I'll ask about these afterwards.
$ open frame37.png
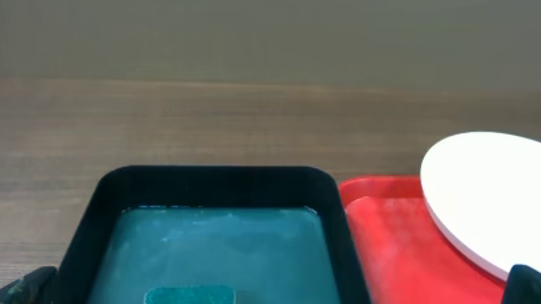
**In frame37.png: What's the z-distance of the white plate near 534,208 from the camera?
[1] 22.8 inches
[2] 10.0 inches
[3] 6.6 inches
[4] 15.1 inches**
[4] 15.1 inches

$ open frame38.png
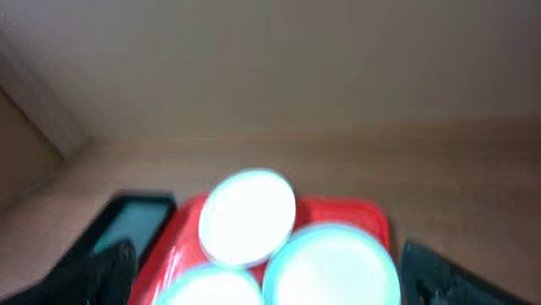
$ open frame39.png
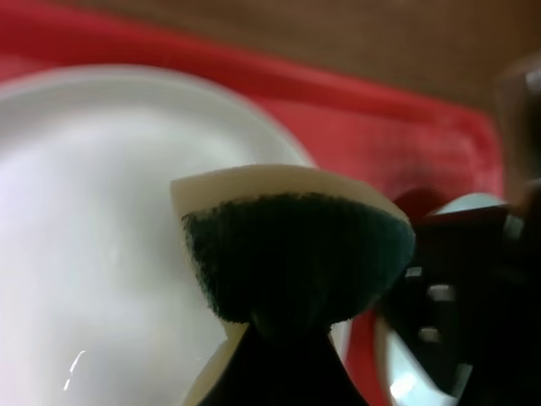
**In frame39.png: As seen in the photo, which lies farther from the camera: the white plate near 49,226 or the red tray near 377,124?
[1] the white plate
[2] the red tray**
[2] the red tray

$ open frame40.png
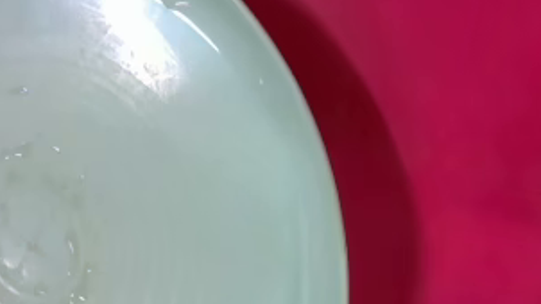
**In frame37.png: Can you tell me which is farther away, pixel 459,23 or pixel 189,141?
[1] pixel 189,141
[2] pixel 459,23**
[2] pixel 459,23

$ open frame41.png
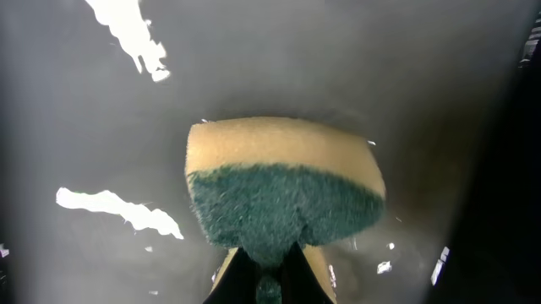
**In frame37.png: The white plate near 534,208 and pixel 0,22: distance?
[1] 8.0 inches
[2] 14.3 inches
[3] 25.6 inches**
[3] 25.6 inches

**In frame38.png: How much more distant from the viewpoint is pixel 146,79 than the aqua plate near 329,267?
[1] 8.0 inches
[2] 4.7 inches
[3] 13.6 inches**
[3] 13.6 inches

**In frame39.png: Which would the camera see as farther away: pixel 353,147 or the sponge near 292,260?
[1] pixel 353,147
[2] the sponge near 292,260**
[1] pixel 353,147

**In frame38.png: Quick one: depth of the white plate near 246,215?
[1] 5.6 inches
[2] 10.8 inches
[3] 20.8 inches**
[3] 20.8 inches

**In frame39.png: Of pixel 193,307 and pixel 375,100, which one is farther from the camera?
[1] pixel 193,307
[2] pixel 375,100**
[2] pixel 375,100

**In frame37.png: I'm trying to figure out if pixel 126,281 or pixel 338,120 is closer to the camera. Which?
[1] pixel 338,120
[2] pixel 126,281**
[2] pixel 126,281

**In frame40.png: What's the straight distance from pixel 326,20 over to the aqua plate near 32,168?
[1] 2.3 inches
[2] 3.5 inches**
[2] 3.5 inches

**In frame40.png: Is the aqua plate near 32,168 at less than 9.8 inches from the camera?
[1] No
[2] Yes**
[2] Yes

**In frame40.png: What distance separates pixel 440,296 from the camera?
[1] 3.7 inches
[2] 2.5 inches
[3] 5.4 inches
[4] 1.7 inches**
[3] 5.4 inches

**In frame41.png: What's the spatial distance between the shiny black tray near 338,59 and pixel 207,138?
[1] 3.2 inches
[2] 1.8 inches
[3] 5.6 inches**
[2] 1.8 inches

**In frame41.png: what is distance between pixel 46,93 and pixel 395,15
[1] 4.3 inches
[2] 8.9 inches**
[1] 4.3 inches

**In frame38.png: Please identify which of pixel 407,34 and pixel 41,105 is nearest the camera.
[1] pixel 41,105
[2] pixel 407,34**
[2] pixel 407,34

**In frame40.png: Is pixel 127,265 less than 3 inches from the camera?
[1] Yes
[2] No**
[2] No

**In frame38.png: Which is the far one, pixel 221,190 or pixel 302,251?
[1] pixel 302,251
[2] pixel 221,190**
[2] pixel 221,190

